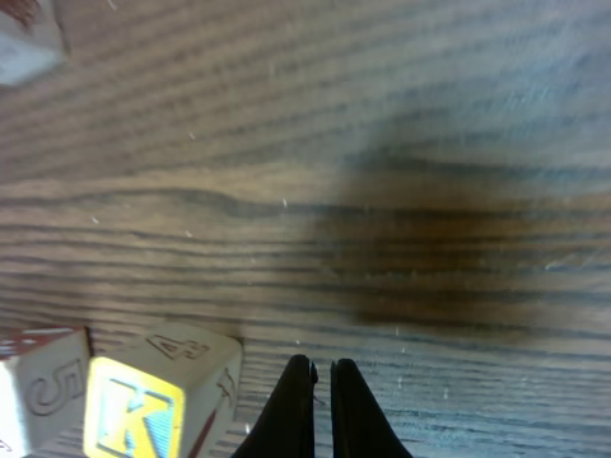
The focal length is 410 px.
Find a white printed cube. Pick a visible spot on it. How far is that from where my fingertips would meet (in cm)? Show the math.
Where the fingertips would meet: pixel (332, 378), depth ≈ 9.5 cm
White printed cube: pixel (163, 383), depth ≈ 10.2 cm
Forward = object depth - fingertip depth = 10.2 - 9.5 = 0.7 cm
Right of the fingertips ≈ -4.2 cm
Down from the fingertips ≈ 0.4 cm
Total distance = sqrt(forward^2 + right^2 + down^2) = sqrt(0.7^2 + (-4.2)^2 + 0.4^2) = 4.3 cm
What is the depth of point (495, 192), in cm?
10.6
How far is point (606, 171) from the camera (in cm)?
9.8
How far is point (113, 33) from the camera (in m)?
0.132
